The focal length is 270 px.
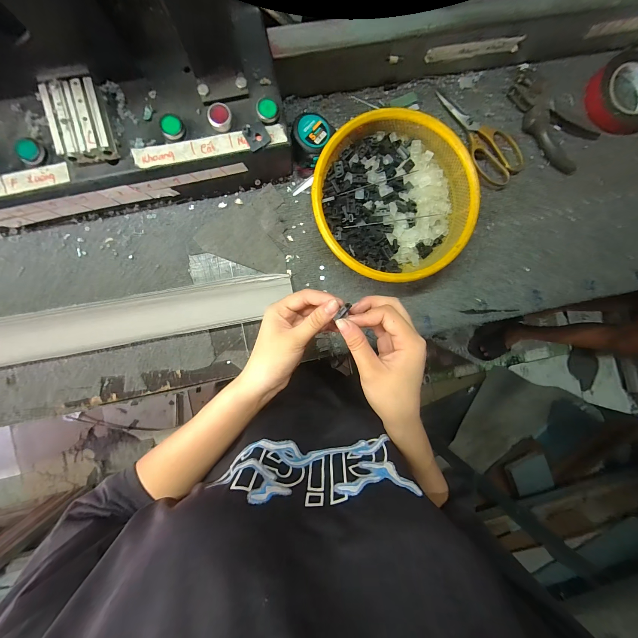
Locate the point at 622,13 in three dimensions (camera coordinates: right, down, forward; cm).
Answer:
(47.7, -48.0, 43.1)

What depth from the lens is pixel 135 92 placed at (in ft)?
1.149

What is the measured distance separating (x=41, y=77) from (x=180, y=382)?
16.28 inches

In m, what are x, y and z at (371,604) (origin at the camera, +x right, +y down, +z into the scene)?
(0.032, 0.173, 0.166)

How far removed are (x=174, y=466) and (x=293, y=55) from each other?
0.529 m

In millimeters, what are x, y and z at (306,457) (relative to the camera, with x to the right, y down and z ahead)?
(-13, 142, 282)

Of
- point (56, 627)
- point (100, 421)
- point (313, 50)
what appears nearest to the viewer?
point (56, 627)

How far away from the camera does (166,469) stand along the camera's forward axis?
0.290 meters

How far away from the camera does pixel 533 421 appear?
0.986m

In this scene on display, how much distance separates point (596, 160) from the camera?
490 mm

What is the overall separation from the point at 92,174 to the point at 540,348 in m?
2.163

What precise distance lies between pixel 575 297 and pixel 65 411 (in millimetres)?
881

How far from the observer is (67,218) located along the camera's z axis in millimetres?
423

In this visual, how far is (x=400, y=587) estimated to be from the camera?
0.564ft

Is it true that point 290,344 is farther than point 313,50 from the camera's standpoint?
No

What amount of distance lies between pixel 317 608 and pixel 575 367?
2.232 meters

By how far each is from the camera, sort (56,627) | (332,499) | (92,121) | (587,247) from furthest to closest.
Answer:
(587,247)
(92,121)
(332,499)
(56,627)

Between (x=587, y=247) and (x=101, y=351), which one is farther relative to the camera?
(x=587, y=247)

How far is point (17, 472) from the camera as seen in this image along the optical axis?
144.8 centimetres

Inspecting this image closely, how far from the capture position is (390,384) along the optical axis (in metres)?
0.247

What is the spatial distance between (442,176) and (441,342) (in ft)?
4.244

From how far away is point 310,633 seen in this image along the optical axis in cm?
15.0

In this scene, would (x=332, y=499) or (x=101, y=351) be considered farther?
(x=101, y=351)
